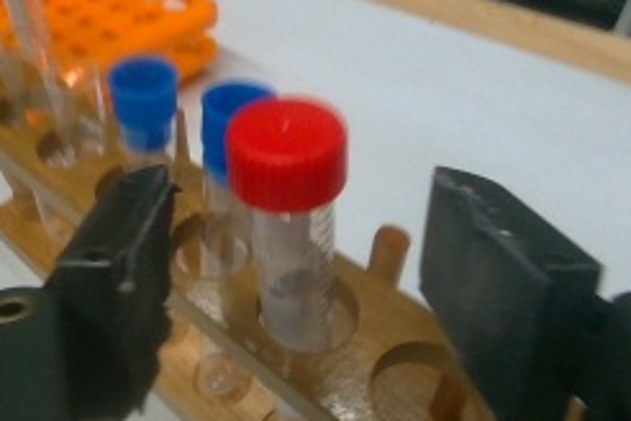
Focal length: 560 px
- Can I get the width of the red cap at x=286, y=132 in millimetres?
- 19 millimetres
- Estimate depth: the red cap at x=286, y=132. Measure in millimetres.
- 93 millimetres
